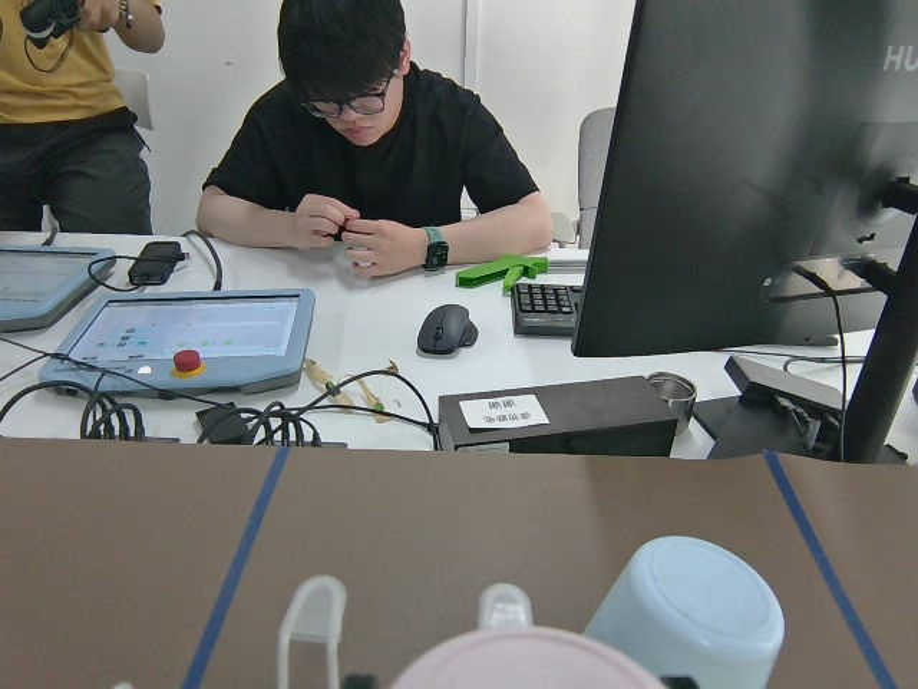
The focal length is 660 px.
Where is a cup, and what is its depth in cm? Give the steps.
Pixel: (677, 391)
Endpoints: (666, 372), (690, 418)
Span in pixels = sqrt((690 - 666)**2 + (418 - 372)**2) = 52 px
Actual span ~ 5.8 cm
Distance from the camera = focal length * actual span / span in pixels = 660 * 5.8 / 52 = 73.6 cm
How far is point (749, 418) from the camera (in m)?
0.701
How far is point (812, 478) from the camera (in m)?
0.526
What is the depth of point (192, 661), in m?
0.382
